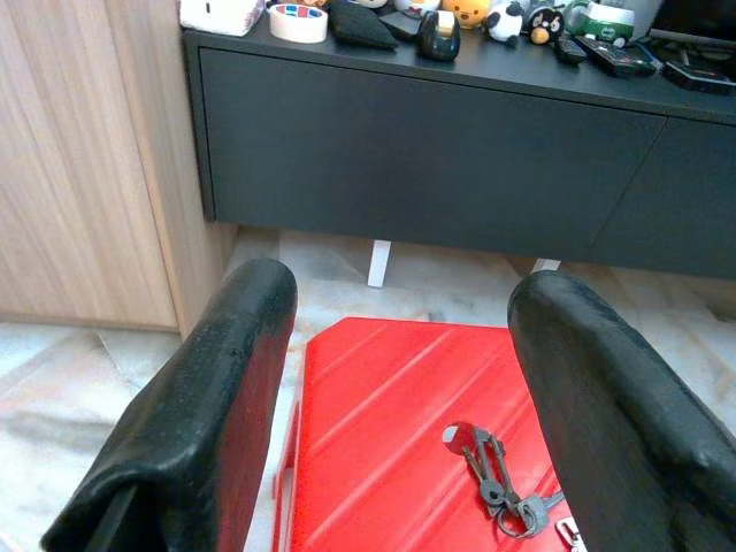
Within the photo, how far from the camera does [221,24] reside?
0.68m

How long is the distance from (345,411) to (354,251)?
88.1cm

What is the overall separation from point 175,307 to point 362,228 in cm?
37.6

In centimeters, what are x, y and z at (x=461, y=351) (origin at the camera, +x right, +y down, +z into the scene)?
(8.8, 7.6, 45.9)

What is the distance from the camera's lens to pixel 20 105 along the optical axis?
58.2cm

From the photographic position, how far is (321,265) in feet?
3.94

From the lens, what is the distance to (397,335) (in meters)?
0.46

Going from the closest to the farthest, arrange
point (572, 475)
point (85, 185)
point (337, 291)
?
point (572, 475) < point (85, 185) < point (337, 291)

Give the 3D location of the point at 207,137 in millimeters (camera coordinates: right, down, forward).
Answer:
(-278, -231, 788)

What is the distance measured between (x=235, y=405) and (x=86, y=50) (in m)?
0.63

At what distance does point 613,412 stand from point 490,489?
319mm

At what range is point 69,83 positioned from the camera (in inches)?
22.17

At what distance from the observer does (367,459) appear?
36.3cm

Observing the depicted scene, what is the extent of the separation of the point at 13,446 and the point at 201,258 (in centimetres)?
43.0

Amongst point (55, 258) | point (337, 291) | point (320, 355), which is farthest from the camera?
point (337, 291)

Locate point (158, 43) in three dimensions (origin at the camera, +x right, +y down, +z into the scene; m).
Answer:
(-0.287, -0.310, 0.623)

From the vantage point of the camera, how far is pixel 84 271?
2.539ft

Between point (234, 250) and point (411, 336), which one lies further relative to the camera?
point (234, 250)

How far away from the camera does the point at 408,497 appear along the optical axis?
1.130 ft

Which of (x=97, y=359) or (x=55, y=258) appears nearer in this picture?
(x=55, y=258)

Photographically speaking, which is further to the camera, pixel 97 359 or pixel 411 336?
pixel 97 359

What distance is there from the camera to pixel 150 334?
3.133 feet

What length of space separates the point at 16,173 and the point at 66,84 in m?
0.17
